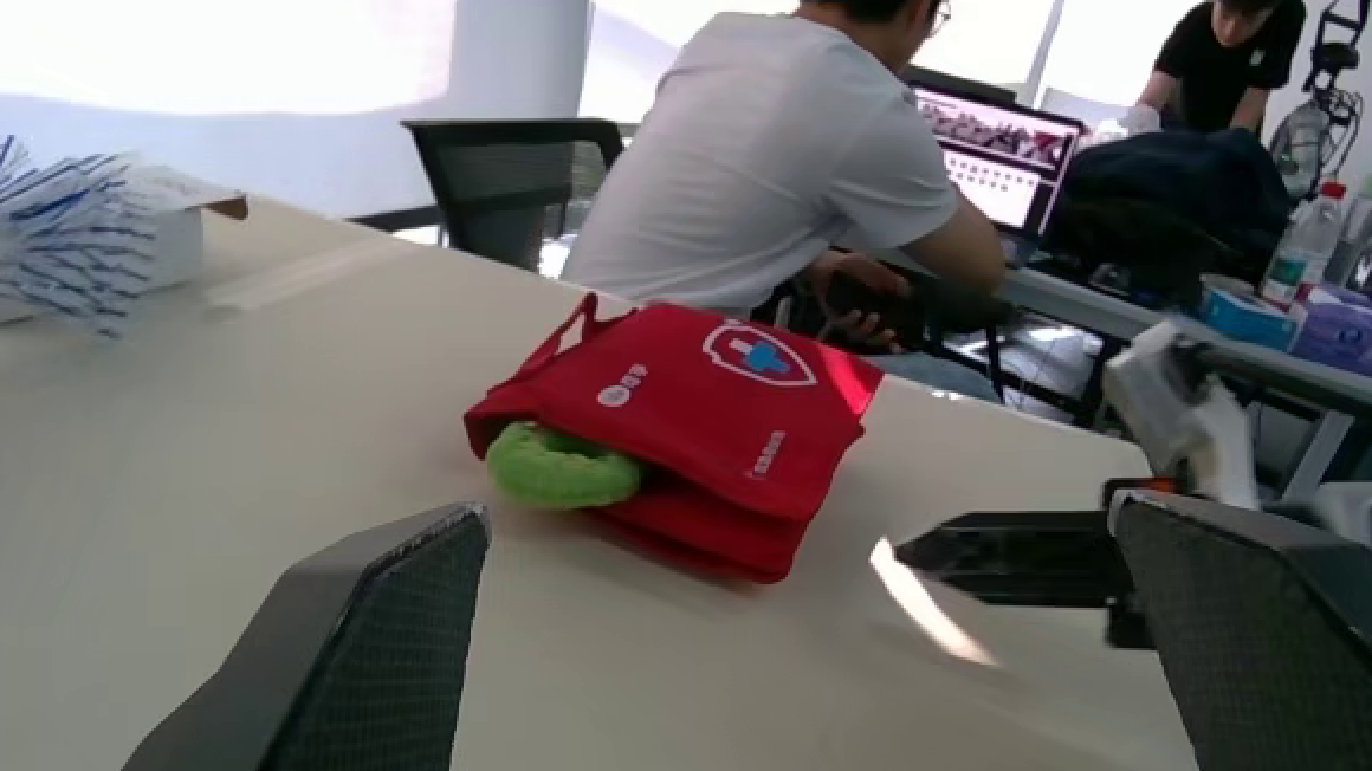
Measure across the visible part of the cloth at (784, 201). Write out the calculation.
Real size ~ 28.8 cm
Endpoints: (644, 122), (868, 249)
Size in pixels = sqrt((868 - 644)**2 + (249 - 122)**2) = 257 px
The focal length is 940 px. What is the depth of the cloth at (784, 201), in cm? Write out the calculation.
Distance from the camera = focal length * real size / size in pixels = 940 * 28.8 / 257 = 105.3 cm
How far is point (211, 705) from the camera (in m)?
0.063
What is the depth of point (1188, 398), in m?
0.285
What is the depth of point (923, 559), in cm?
39.9
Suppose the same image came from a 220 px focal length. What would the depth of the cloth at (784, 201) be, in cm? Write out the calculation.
Distance from the camera = focal length * real size / size in pixels = 220 * 28.8 / 257 = 24.7 cm
